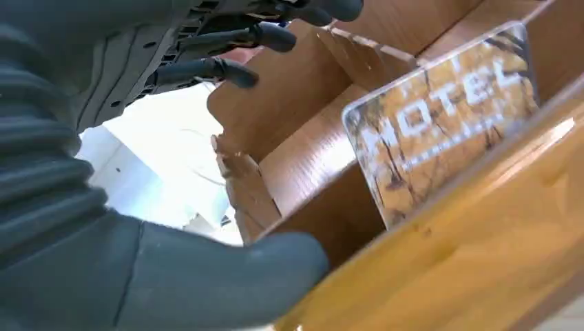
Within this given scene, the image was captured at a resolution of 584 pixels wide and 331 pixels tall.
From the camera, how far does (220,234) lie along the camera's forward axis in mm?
411
